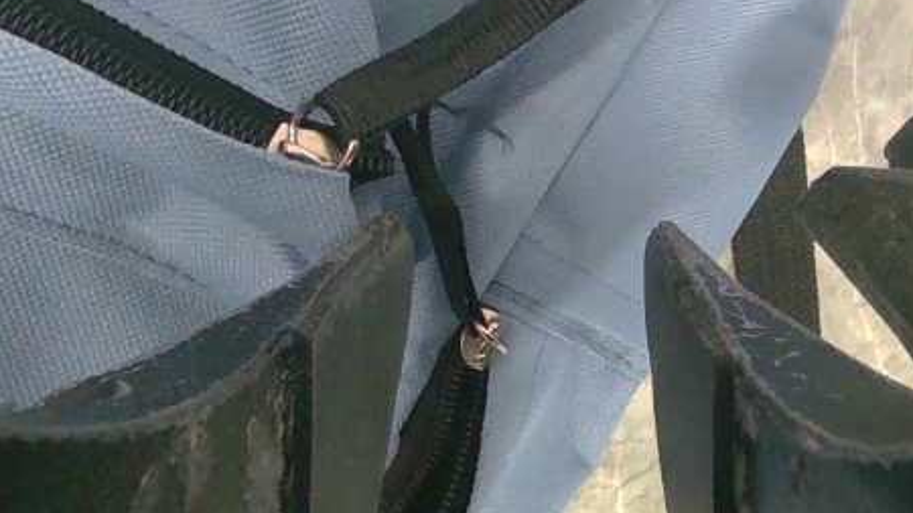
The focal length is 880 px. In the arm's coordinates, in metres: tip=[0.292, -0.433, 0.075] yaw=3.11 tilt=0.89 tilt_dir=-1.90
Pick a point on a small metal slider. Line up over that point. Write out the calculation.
Small metal slider: pixel (481, 341)
Going straight down, the gripper lands at: (494, 219)
Gap right in the picture ≈ -0.003 m
Gap up in the picture ≈ -0.023 m
Picture right, in the arm's axes = (cos(yaw), sin(yaw)) = (cos(3.11), sin(3.11)) = (-1.000, 0.032)
Picture up, in the arm's axes = (-sin(yaw), cos(yaw)) = (-0.032, -1.000)
Move = gap right × picture right + gap up × picture up = -0.003 × (-1.000, 0.032) + (-0.023) × (-0.032, -1.000) = (0.004, 0.023) m
Goal = tip + move = (0.292, -0.433) + (0.004, 0.023) = (0.296, -0.410) m
Distance to move = √(0.004² + 0.023²) = 0.023 m
Lined up before the move (within 0.02 m)? 0.023 ≥ 0.02, so no
